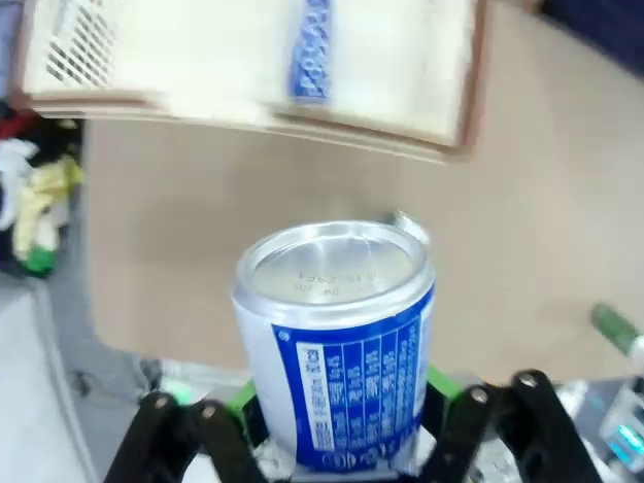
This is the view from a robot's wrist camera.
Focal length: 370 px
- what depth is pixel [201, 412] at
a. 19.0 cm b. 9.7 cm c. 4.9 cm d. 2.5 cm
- b
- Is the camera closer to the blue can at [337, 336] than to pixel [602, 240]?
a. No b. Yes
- b
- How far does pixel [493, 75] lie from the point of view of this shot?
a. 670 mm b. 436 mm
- b
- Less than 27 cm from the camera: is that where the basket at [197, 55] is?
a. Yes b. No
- b
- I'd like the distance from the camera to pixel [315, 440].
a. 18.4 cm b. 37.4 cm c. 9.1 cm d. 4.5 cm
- c
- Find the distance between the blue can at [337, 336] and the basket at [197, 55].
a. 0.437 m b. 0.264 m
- a
